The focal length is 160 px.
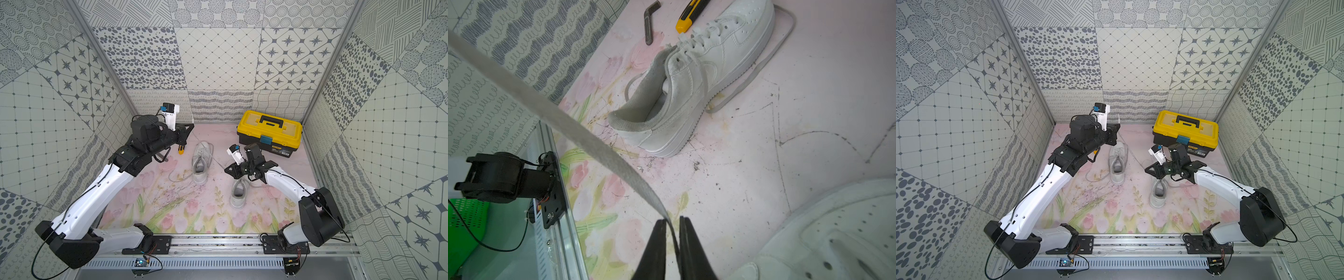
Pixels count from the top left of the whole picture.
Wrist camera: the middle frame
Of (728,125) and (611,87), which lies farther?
(611,87)

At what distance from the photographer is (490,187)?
307 millimetres

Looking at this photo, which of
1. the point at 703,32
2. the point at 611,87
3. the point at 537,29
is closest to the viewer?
the point at 703,32

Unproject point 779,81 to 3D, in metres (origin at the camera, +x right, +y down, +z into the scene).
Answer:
(0.149, -0.076, 0.220)

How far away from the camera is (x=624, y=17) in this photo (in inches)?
19.79

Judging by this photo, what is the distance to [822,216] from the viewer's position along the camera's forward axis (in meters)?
0.128

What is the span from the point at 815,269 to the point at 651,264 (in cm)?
11.6

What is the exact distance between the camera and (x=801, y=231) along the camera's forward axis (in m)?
0.127

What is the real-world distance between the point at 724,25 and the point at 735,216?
0.222 metres

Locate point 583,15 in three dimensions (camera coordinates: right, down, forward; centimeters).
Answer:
(-28.8, -37.6, 50.7)

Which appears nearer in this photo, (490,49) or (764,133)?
(764,133)

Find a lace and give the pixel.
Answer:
[583, 134]

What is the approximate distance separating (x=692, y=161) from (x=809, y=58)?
0.668 ft

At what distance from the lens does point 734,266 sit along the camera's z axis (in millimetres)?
189

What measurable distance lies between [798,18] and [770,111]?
0.141 m

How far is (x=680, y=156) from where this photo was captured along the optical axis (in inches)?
10.42

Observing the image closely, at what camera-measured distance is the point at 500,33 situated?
0.424 meters

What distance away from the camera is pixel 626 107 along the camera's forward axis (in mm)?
220
